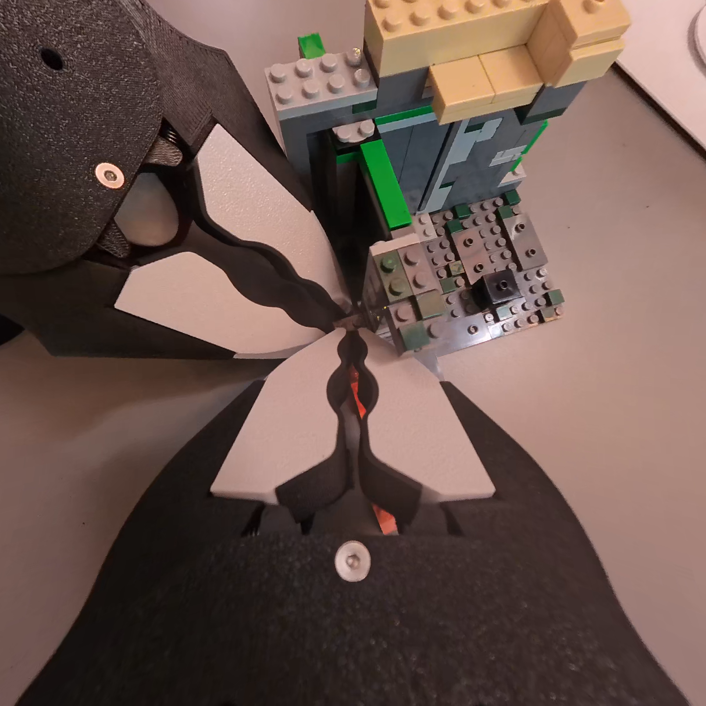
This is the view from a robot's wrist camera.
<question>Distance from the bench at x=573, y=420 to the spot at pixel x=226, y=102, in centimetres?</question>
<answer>20.9 centimetres</answer>
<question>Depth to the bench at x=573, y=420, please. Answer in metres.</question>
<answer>0.162 metres</answer>
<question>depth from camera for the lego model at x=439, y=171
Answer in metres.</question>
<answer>0.140 metres</answer>
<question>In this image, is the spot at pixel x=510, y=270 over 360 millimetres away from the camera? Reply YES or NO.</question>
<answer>NO</answer>
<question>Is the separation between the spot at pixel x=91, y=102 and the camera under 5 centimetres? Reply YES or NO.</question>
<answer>NO</answer>
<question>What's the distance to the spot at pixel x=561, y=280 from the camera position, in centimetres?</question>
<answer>17.5 centimetres</answer>
